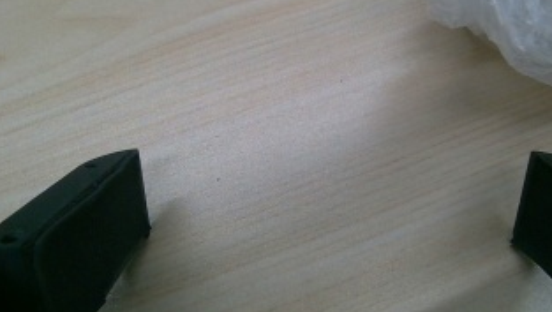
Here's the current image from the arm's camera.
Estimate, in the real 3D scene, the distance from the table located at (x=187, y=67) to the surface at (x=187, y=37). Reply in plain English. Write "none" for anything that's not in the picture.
~13 millimetres

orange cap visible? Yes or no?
no

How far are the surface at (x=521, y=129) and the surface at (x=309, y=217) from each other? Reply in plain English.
Estimated: 69 millimetres.

